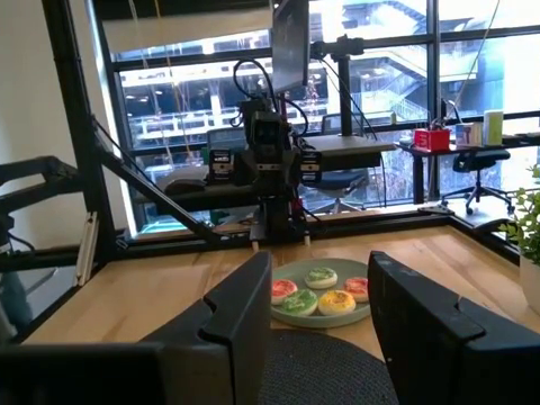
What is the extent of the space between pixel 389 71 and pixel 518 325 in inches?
138.17

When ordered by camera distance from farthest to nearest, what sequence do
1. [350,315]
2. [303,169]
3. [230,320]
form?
[303,169]
[350,315]
[230,320]

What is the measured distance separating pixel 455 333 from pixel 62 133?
3058 mm

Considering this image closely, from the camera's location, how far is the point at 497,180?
3121 millimetres

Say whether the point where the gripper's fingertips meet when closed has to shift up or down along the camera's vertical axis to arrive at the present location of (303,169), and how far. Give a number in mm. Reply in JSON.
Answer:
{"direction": "up", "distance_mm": 75}

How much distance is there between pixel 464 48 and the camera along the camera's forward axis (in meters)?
3.131

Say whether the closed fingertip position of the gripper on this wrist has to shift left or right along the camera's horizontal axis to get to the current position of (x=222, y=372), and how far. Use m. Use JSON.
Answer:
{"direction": "left", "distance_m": 0.024}

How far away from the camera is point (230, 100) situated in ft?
10.667

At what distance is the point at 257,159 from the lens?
61.1cm

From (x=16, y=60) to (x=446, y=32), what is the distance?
10.932 feet

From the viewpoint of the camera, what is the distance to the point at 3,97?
2537 mm

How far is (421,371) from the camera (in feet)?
0.231

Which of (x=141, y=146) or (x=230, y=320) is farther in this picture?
(x=141, y=146)

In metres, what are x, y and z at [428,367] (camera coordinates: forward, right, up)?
(0.068, 0.030, -0.031)

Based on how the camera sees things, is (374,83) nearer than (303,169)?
No

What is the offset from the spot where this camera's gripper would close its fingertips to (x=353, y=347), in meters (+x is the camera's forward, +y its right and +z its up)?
(0.291, 0.077, -0.141)

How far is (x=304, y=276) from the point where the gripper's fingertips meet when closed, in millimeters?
482

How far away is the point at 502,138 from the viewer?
7.241 feet

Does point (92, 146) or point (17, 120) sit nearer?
point (92, 146)

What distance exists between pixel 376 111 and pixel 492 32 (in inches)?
47.68

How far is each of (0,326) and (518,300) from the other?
0.715 m

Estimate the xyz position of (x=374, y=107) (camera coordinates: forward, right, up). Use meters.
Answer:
(3.269, 0.945, 0.860)

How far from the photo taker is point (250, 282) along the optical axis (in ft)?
0.271

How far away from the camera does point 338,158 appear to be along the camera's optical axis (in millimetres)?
1168

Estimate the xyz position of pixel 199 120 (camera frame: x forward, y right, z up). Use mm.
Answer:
(3299, -620, 726)

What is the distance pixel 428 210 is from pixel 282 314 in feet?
1.649

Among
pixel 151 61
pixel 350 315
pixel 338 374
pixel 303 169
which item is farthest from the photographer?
pixel 151 61
